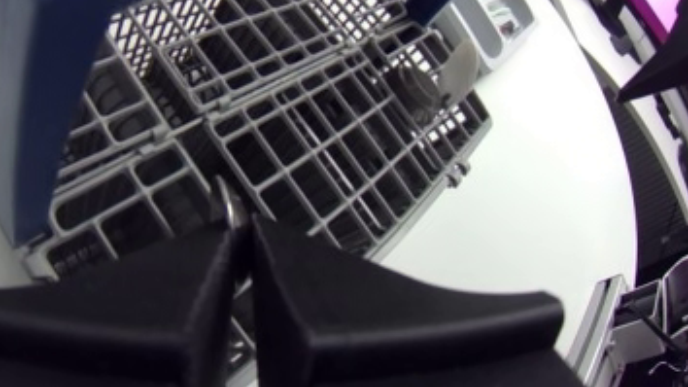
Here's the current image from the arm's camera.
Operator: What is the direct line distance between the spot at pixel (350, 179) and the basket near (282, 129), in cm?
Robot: 3.2 centimetres
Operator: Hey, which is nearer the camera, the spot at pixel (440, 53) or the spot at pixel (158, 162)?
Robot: the spot at pixel (158, 162)
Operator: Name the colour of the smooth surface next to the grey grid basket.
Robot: white
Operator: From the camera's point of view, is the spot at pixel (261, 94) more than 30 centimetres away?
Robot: no
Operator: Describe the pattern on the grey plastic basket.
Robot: It has an open grid of roughly rectangular holes, with a finer mesh in some parts.
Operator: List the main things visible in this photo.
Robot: A black two-fingered gripper, a grey plastic grid basket, utensils and a smooth white surface are in view.
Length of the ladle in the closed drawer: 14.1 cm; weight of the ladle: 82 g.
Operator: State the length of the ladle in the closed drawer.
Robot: The ladle in the closed drawer is 14.1 cm long.
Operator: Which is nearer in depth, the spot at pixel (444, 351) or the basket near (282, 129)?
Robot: the spot at pixel (444, 351)
